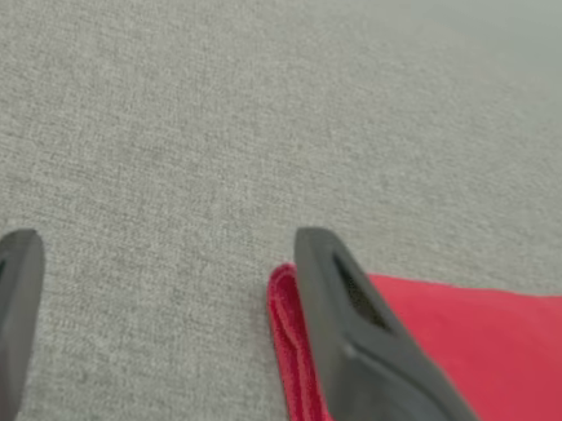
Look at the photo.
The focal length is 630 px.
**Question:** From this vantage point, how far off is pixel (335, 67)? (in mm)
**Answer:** ~292 millimetres

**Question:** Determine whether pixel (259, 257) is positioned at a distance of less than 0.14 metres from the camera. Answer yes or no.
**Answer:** no

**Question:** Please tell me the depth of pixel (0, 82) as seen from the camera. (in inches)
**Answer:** ~7 inches

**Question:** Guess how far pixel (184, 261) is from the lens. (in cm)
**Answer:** ~17 centimetres

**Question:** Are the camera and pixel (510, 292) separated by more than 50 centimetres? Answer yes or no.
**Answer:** no

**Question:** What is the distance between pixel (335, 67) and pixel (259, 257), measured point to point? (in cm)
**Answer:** ~14 centimetres

